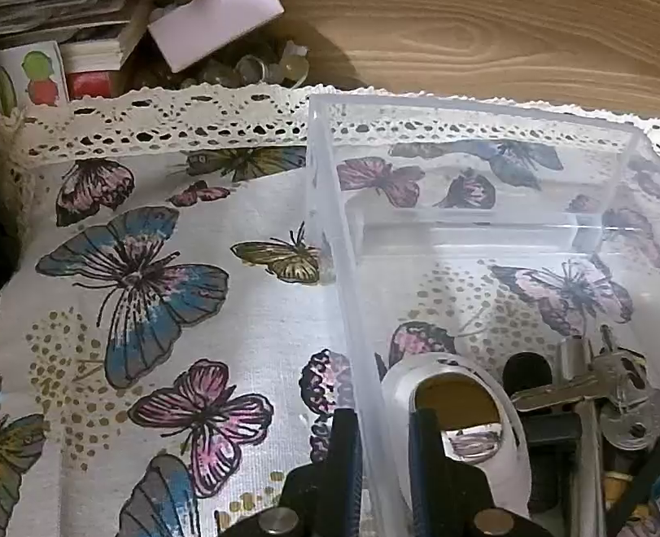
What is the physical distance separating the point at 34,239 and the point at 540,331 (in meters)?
0.261

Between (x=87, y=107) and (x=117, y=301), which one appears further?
(x=87, y=107)

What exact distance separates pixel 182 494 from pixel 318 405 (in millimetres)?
59

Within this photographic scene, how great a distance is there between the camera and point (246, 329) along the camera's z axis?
200mm

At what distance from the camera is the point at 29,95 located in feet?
0.710

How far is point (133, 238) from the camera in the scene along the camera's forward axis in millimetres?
228

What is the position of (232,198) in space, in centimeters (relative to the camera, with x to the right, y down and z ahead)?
(-5.0, -3.6, 25.3)

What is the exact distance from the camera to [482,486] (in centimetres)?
8.5

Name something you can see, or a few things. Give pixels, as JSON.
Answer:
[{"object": "clear plastic bin", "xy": [355, 278]}]

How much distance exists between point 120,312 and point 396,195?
5.42 inches

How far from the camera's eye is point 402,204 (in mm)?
240

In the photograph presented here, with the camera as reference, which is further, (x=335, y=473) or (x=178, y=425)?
(x=178, y=425)

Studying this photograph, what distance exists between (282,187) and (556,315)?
0.502ft

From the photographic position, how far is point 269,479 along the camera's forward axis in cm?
15.4

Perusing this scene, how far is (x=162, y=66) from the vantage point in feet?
0.870

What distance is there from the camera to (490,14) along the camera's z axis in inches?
13.71

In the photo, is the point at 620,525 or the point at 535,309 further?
the point at 535,309

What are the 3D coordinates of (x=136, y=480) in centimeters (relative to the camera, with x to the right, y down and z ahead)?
(-6.8, 7.1, 15.2)
